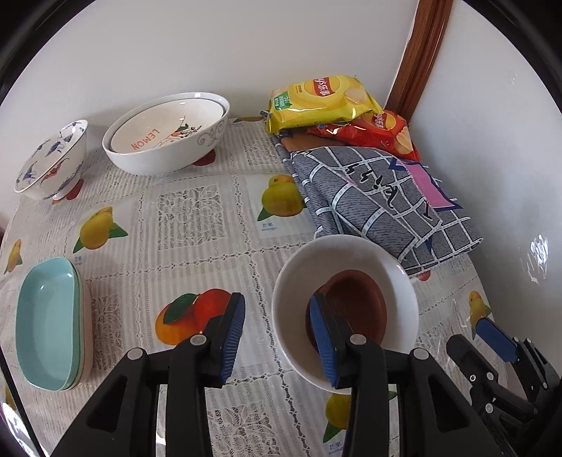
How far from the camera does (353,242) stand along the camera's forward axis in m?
0.173

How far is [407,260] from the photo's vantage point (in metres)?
0.214

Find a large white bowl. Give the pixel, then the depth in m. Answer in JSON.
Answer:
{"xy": [165, 133], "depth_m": 0.301}

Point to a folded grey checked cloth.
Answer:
(379, 197)

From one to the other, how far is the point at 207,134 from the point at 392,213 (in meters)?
0.243

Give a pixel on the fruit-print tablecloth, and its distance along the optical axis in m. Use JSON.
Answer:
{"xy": [182, 218], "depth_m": 0.233}

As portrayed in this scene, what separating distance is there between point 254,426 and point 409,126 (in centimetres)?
66.9

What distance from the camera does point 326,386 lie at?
4.46 inches

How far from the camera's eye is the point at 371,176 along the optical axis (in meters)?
0.252

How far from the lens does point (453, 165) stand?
348 millimetres

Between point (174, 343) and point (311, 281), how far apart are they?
0.440 feet

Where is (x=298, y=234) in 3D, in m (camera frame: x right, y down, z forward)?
(0.023, -0.011, 0.240)

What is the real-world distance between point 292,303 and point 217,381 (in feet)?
0.306

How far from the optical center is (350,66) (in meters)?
0.336

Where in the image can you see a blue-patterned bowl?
[52,161]

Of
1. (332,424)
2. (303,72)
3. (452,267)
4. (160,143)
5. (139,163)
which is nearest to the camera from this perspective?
(332,424)

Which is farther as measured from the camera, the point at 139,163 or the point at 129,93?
the point at 129,93

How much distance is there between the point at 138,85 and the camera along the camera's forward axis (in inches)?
9.83

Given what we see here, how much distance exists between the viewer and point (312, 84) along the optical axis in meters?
0.286

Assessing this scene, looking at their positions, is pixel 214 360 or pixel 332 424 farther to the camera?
pixel 332 424

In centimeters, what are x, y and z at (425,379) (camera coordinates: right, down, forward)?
(5.1, 4.6, 5.0)
